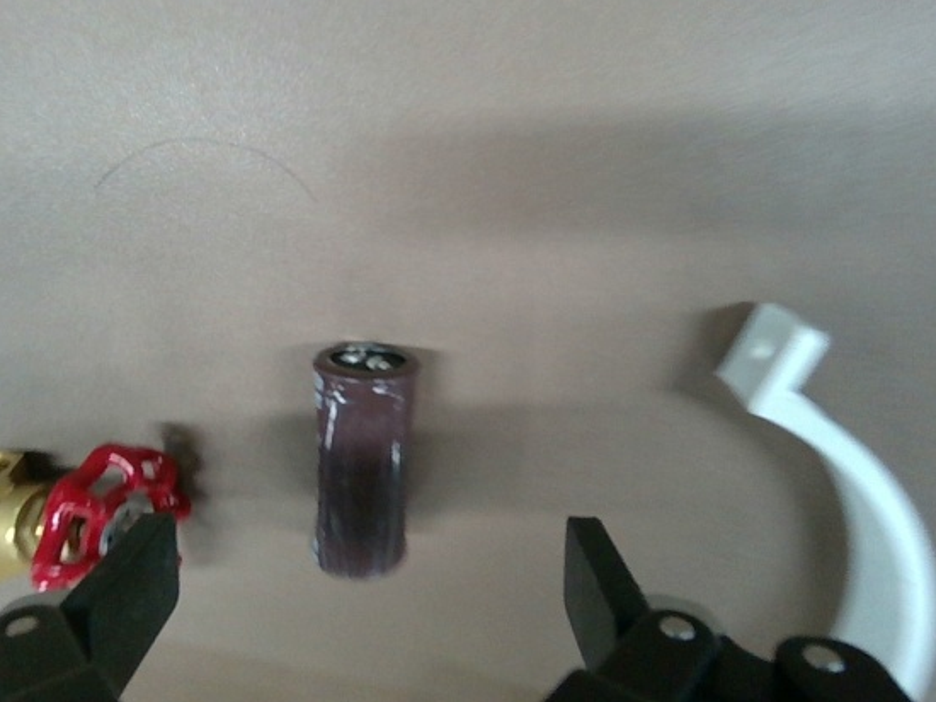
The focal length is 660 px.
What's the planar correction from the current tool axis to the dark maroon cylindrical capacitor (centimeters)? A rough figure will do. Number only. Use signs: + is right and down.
0, -2
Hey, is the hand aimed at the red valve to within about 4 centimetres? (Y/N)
N.
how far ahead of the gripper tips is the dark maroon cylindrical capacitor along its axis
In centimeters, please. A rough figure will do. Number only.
2
